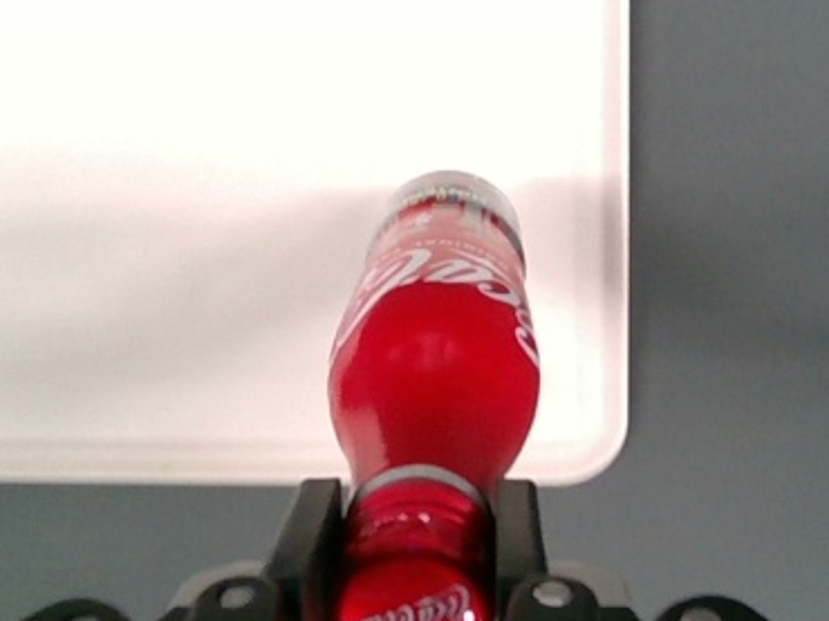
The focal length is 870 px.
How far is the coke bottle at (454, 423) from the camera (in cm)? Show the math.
Physical size ≈ 4.2 cm
Edge pixels: (334, 423), (529, 423)
Apparent size = 529 - 334 = 195 px
Distance from the camera = focal length × physical size / apparent size = 870 × 4.2 / 195 = 18.7 cm
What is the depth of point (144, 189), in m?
0.409
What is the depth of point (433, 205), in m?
0.273
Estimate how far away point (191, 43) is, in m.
0.388
